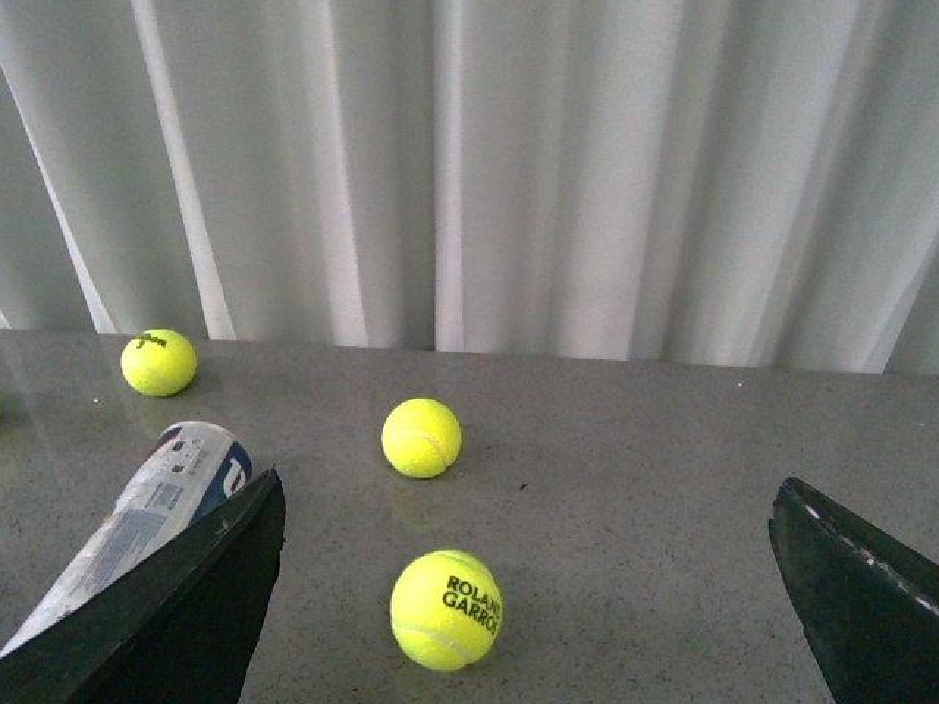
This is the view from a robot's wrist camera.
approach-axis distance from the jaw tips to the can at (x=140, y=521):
17.1 centimeters
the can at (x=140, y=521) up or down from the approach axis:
Down
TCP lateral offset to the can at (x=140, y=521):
Left 20.3 centimeters
